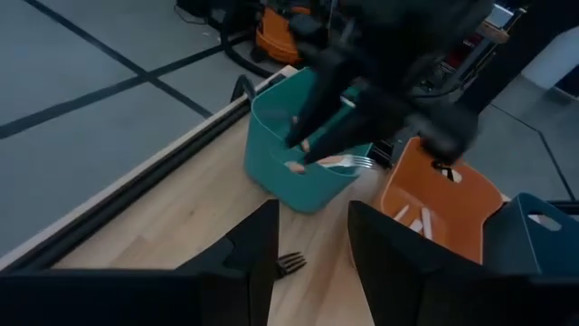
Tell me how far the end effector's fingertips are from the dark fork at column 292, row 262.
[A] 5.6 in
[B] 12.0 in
B
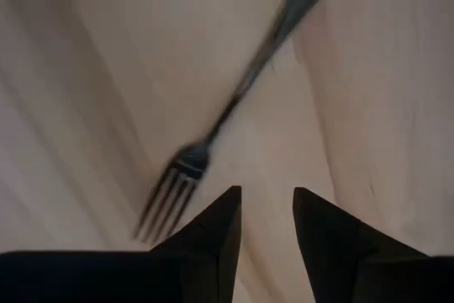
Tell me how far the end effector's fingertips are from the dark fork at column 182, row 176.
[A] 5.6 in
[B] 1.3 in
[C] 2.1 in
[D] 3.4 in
D
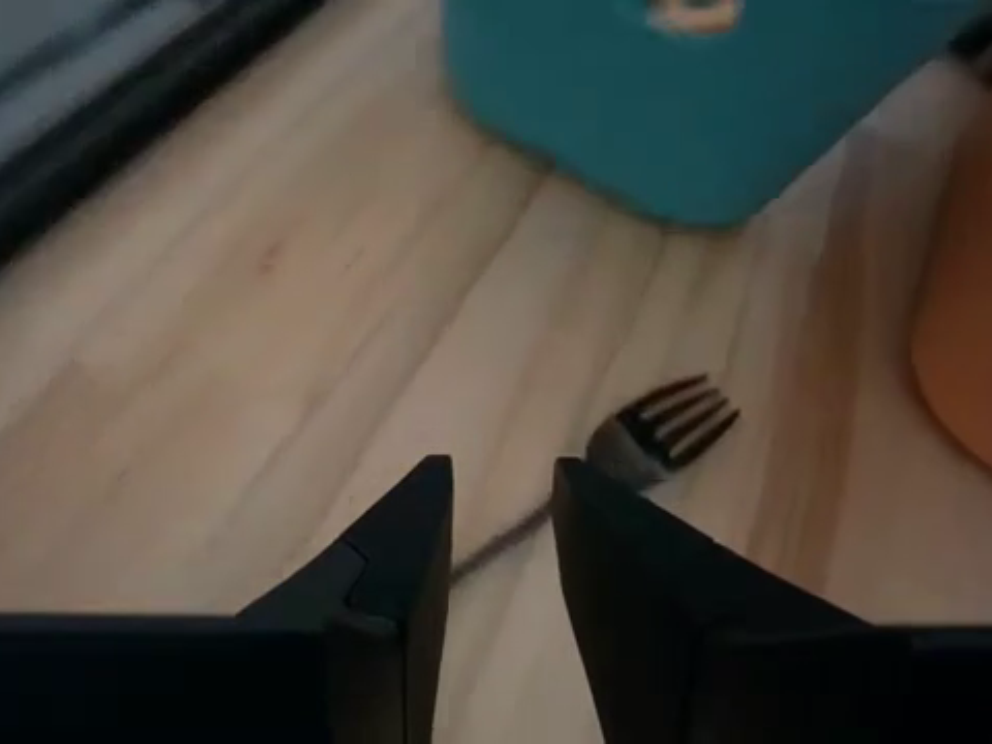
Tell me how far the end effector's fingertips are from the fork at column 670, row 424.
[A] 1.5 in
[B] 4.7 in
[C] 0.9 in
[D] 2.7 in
B
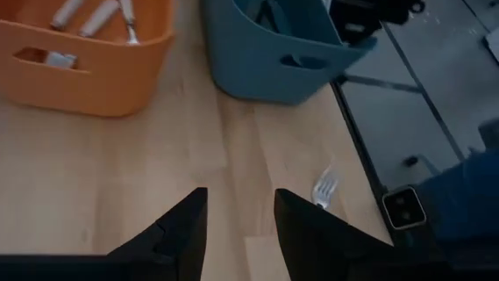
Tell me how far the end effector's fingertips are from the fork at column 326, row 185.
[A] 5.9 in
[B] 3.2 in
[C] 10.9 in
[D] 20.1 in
C
